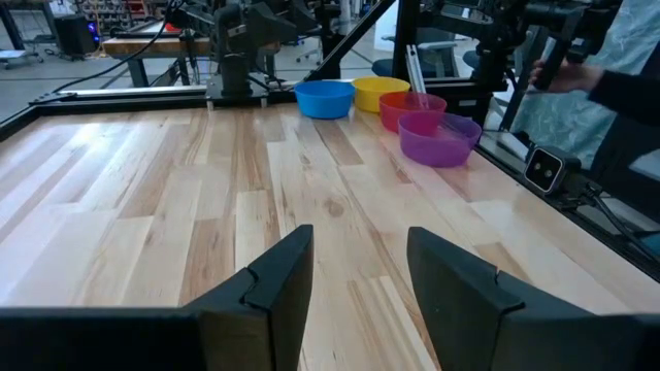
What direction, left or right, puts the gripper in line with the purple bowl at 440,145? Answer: Right
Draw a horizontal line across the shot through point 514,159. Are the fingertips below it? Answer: Yes
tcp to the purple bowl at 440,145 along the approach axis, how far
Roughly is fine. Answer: Around 35 centimetres
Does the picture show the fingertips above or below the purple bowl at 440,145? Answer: Below
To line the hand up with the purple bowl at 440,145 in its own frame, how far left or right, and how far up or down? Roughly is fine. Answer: 13 centimetres to the right, 4 centimetres down
